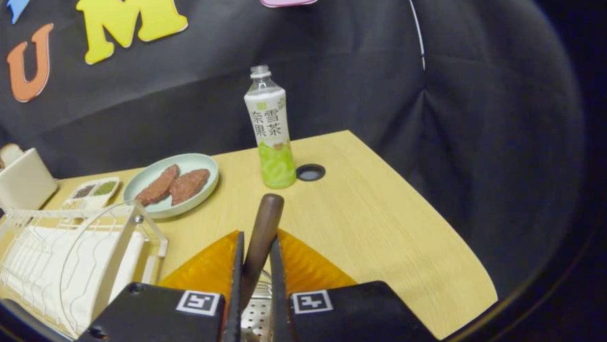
Q: Guess how far the spot at <350, 242> is from the lens. Report lengths in inches. Tell me briefly.
A: About 10.1 inches from the camera.
Q: The pale green plate near <141, 185> or the wooden table near <383, 223>, which one's closer? Tell me briefly.
A: Should be the wooden table.
Q: The green-and-white drink bottle near <271, 133> or the spot at <393, 231>, which one's closer? Answer in a sentence.
A: That would be the spot at <393, 231>.
Q: Is the small seasoning tray near <92, 191> in front of the spoon near <267, 216>, as seen from the camera?
A: No.
Q: Which is closer to the camera if you compare the spot at <146, 151> and the spot at <266, 2>? Answer in a sentence.
A: The spot at <266, 2> is closer.
Q: How far is the spot at <266, 2> away from the wooden table near <383, 223>, in inches? Tell me briefly.
A: Looks like 24.5 inches.
